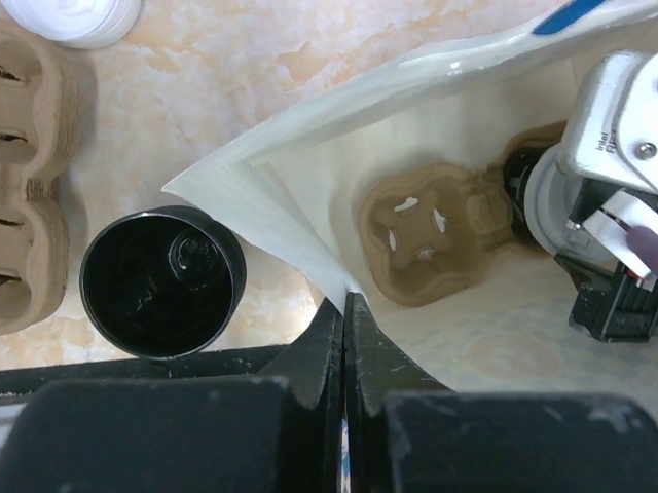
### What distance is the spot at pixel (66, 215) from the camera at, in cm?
Roughly 38.0 centimeters.

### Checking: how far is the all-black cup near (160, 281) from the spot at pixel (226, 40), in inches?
Roughly 7.9 inches.

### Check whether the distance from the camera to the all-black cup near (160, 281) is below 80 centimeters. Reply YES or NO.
YES.

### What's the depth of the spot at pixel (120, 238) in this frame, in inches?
Roughly 10.8 inches.

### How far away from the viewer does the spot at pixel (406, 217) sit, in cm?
Roughly 36.9 centimeters.

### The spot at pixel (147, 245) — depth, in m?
Roughly 0.315 meters.

